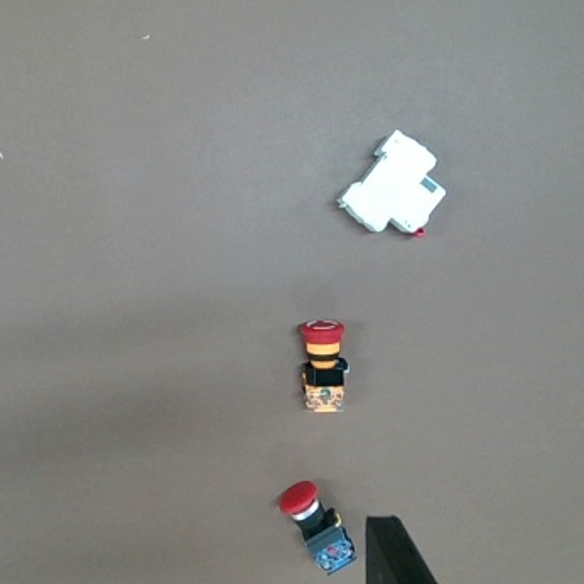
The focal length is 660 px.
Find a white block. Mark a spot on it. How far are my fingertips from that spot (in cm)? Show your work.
Where the fingertips would meet: at (173, 530), depth ~ 16.4 cm
White block: at (397, 186), depth ~ 53.9 cm
Ahead = object depth - fingertip depth = 53.9 - 16.4 = 37.5 cm
Right of the fingertips ~ 16.0 cm
Down from the fingertips ~ -14.8 cm
Distance = sqrt(ahead**2 + right**2 + down**2) = sqrt(37.5**2 + 16.0**2 + (-14.8)**2) = 43.4 cm
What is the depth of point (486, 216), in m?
0.571
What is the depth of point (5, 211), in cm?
59.3
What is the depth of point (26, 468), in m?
0.617
